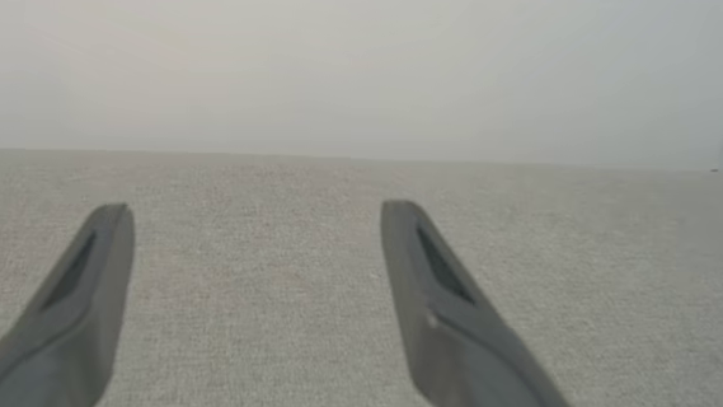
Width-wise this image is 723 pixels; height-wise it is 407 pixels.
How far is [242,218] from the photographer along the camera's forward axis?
0.358 m

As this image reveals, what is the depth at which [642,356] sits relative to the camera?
0.304 m

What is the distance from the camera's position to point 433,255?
89mm

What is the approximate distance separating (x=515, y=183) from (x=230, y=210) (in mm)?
184

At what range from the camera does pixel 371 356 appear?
28.4cm

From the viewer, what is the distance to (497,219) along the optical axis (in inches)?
14.98

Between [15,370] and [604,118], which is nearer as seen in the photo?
[15,370]

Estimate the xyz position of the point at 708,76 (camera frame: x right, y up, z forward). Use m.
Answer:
(0.398, 0.148, 0.765)

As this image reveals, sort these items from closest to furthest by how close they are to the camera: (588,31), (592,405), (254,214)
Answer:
(592,405), (254,214), (588,31)

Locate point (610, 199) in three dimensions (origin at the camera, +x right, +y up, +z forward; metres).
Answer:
(0.152, 0.004, 0.415)

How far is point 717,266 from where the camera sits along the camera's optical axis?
1.193ft

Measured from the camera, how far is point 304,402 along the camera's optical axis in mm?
264

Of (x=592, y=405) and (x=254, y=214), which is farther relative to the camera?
(x=254, y=214)

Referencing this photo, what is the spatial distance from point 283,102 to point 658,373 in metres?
0.419

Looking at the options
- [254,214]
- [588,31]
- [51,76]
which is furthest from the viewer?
[588,31]

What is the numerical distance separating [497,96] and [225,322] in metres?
0.483

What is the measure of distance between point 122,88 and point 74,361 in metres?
0.539

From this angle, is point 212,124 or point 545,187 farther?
point 212,124

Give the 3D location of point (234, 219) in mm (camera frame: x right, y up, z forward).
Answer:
(-73, -9, 357)

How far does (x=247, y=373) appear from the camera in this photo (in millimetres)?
271

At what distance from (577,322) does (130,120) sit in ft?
1.441

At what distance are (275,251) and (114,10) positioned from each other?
0.319 m

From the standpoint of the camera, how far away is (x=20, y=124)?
0.551 metres
